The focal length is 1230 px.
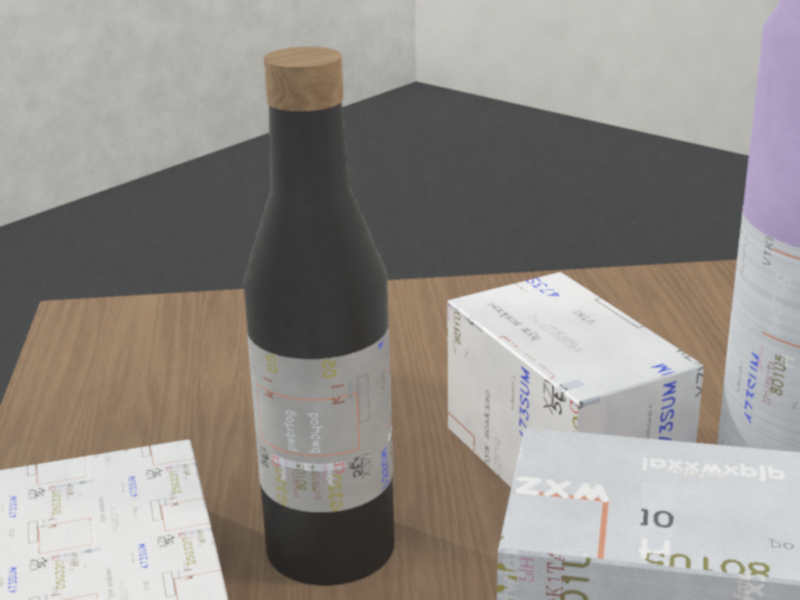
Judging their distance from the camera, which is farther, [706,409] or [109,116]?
[109,116]

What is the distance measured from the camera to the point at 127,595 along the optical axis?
483 millimetres

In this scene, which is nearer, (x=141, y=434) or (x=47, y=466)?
(x=47, y=466)

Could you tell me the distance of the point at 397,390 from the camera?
698 millimetres

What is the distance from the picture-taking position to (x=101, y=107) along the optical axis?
3.01m

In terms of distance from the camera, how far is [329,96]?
467 mm

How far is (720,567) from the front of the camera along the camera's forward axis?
29.5cm

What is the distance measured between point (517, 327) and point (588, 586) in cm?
30.1

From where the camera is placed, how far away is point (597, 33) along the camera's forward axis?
11.118 feet

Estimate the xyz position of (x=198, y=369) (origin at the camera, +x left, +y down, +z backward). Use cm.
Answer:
(11.9, 4.1, -72.5)

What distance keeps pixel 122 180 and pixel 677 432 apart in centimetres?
270.6

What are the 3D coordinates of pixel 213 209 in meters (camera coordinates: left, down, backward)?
(0.448, -0.217, -2.952)

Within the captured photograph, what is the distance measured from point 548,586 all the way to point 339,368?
0.683 feet

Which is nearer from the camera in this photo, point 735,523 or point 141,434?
point 735,523

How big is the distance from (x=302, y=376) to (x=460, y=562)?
126 mm

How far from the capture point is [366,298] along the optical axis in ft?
1.62

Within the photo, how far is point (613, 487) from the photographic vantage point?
0.33 metres

